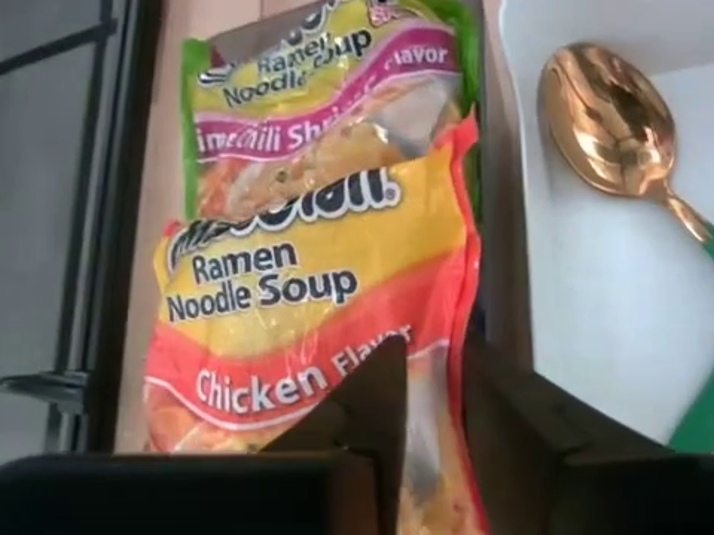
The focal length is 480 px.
Input: Is it the spot at pixel (621, 69) or the chicken packet at (286, 297) that's closer to the camera?
1: the chicken packet at (286, 297) 2: the spot at pixel (621, 69)
Output: 1
Input: Give the depth of the white tray at (613, 297) relative to the camera.
1: 191 mm 2: 275 mm
Output: 1
Input: Is it the lime chili shrimp packet at (316, 89) or the spot at pixel (122, 67) that's farther from the camera?
1: the lime chili shrimp packet at (316, 89) 2: the spot at pixel (122, 67)
Output: 2
Input: Is it more than 70 mm from the camera to the spot at pixel (677, 378)?
1: Yes 2: No
Output: 1
Input: As seen in the photo, which lies farther from the camera: the spot at pixel (94, 465) or the spot at pixel (621, 201)?
1: the spot at pixel (621, 201) 2: the spot at pixel (94, 465)
Output: 1
Input: What is the distance between the camera and the spot at pixel (372, 430)?
1: 110 mm 2: 63 mm
Output: 2
Input: How far does the spot at pixel (644, 454) lie from the point of view of this shot?
1: 54 mm 2: 28 mm
Output: 1
